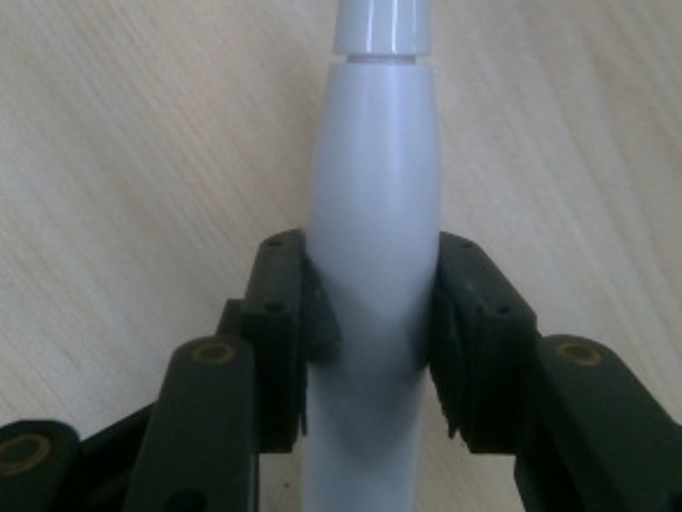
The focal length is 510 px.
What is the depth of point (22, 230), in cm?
12.9
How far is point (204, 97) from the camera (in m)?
0.127
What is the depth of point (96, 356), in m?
0.135
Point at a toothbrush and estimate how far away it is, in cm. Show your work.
Position in the image: (374, 216)
Edge pixels: (307, 235), (437, 236)
Span in the image = √((437 − 307)² + (236 − 235)²) = 130 px
True span ≈ 2.3 cm
Depth = focal length × true span ÷ span in the image = 510 × 2.3 ÷ 130 = 9.0 cm
